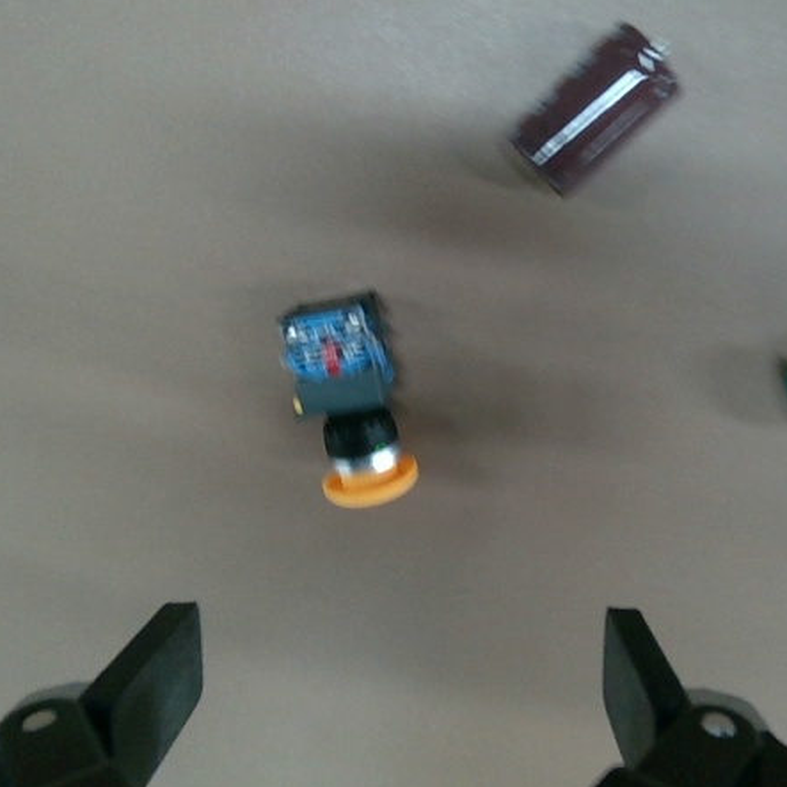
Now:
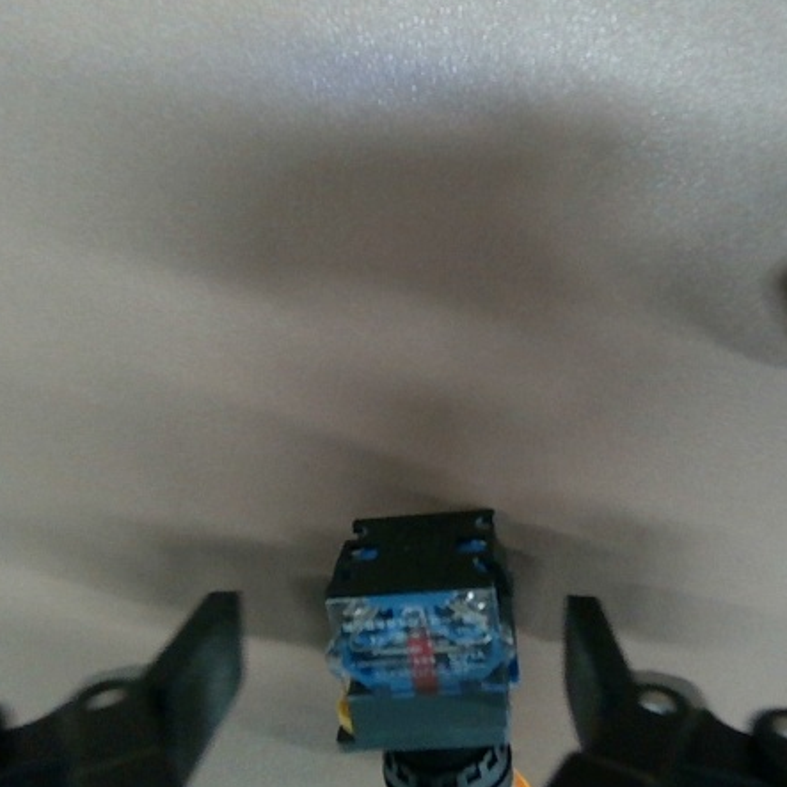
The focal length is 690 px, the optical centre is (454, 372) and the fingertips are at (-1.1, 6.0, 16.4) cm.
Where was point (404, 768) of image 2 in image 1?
[331, 427]
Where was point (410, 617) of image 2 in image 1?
[321, 331]
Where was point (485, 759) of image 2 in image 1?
[377, 417]
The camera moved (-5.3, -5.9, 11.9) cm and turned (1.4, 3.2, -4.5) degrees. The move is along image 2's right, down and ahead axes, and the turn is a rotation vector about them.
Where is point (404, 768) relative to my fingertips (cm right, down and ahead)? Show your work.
Match in image 1: (331, 427)
Lens distortion: small
With the camera's turn undone = (331, 427) rotated by (-1.4, -3.2, 4.5) degrees = (286, 433)
Parallax in y = 433 - 768 = -335 px
Pixels from centre = 433 - 372 = 61 px
Depth = (focal length * move down - pixels from centre * move ahead) / parallax = (690 * (-5.9) - 61 * 11.9) / (-335) = (-4071 - 725.9) / (-335) = -4796.9 / (-335) = 14.3 cm
Right of the camera = (x - centre x) * depth / focal length = (404 - 454) * 14.3 / 690 = -1.0 cm
Down from the camera = (y - centre y) * depth / focal length = (768 - 372) * 14.3 / 690 = 8.2 cm
From the fingertips = (right, down, depth) - fingertips = (-1.0, 8.2, 14.3) - (-1.1, 6.0, 16.4) = (0.1, 2.2, -2.1) cm
Would closing now pinch that exact spot? no
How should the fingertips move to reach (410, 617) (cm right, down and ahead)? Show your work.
Match in image 1: (321, 331)
Lens distortion: small
With the camera's turn undone = (321, 331) rotated by (-1.4, -3.2, 4.5) degrees = (284, 336)
Parallax in y = 336 - 617 = -281 px
Pixels from centre = 336 - 372 = -36 px
Depth = (focal length * move down - pixels from centre * move ahead) / parallax = (690 * (-5.9) - (-36) * 11.9) / (-281) = (-4071 - (-428.4)) / (-281) = -3642.6 / (-281) = 13.0 cm
Right of the camera = (x - centre x) * depth / focal length = (410 - 454) * 13.0 / 690 = -0.8 cm
Down from the camera = (y - centre y) * depth / focal length = (617 - 372) * 13.0 / 690 = 4.6 cm
From the fingertips = (right, down, depth) - fingertips = (-0.8, 4.6, 13.0) - (-1.1, 6.0, 16.4) = (0.3, -1.4, -3.4) cm
Would closing now pinch that exact spot? maybe
